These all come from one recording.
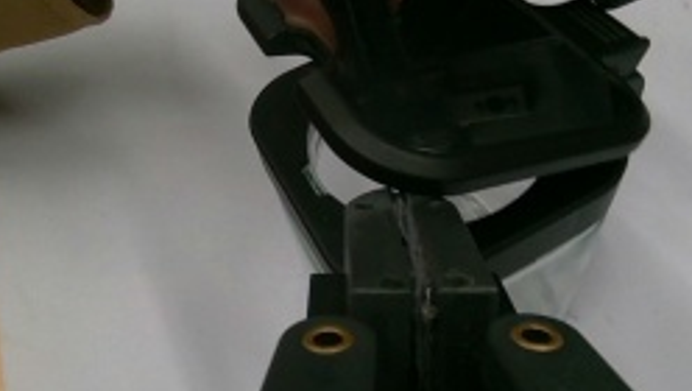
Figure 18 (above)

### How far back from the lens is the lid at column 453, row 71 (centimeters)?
13.7 cm

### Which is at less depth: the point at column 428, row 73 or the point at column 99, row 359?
the point at column 428, row 73

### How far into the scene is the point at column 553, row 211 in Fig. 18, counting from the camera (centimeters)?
12.7 cm

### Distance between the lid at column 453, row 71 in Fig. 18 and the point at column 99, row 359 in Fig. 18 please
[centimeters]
15.5 cm

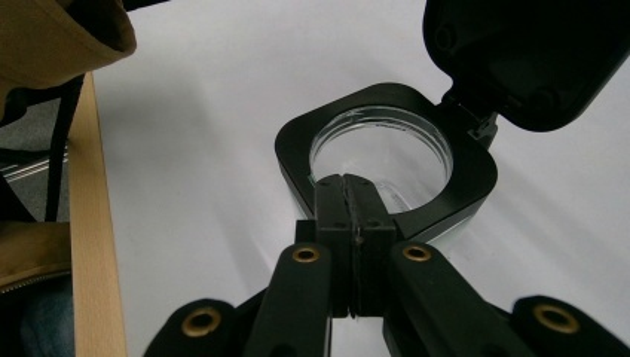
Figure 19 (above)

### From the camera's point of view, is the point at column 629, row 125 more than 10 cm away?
yes

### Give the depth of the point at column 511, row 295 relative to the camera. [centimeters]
17.3 cm

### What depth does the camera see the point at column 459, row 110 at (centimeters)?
14.5 cm

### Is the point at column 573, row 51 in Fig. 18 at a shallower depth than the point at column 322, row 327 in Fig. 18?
no

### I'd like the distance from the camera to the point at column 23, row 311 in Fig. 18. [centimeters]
22.1 cm

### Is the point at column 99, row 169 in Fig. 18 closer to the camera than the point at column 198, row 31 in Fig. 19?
yes

